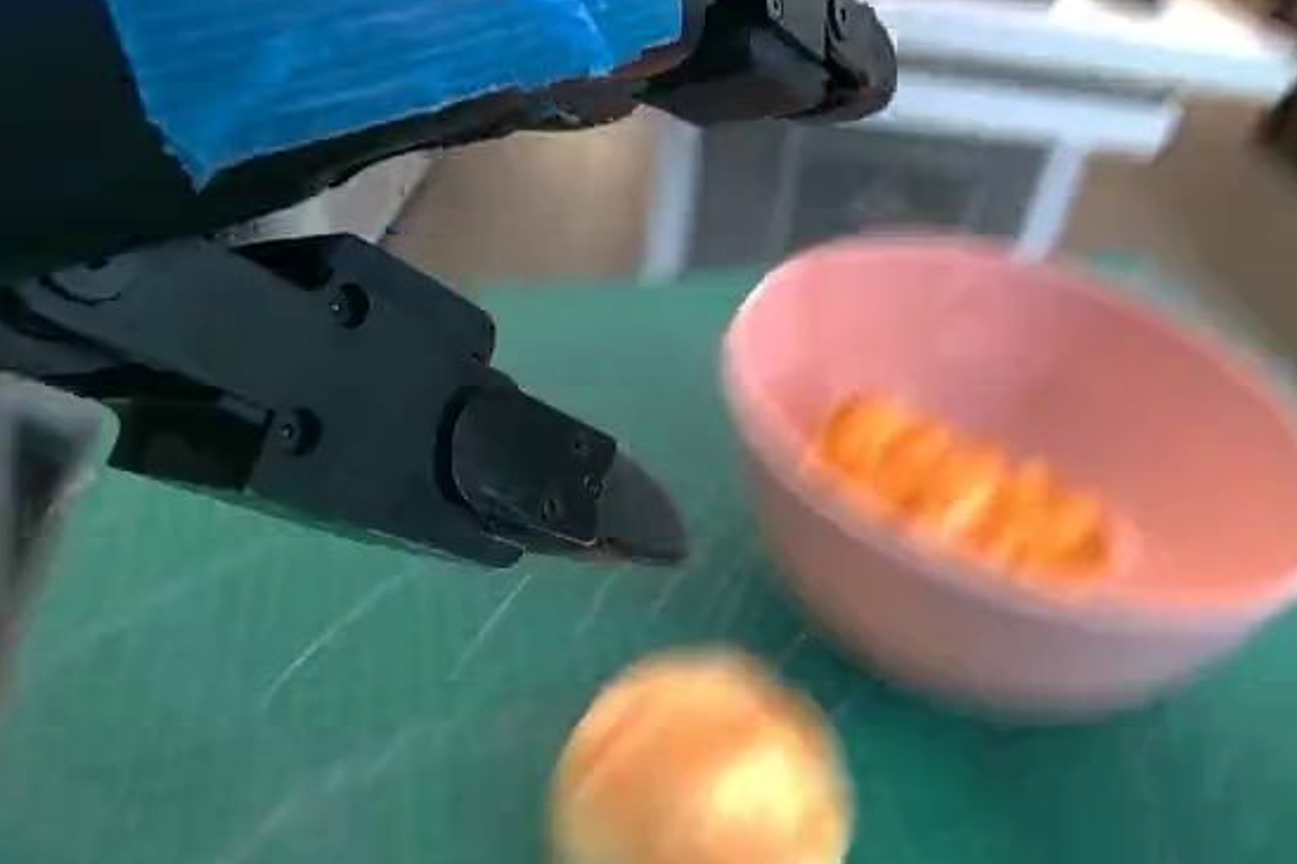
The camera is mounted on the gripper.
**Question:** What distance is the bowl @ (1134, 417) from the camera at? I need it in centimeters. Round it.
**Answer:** 35 centimeters

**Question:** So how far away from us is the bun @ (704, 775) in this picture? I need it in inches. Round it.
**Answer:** 9 inches

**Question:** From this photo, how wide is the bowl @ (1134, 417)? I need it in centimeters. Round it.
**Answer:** 17 centimeters

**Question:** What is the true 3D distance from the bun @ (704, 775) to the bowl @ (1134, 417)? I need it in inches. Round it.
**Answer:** 9 inches

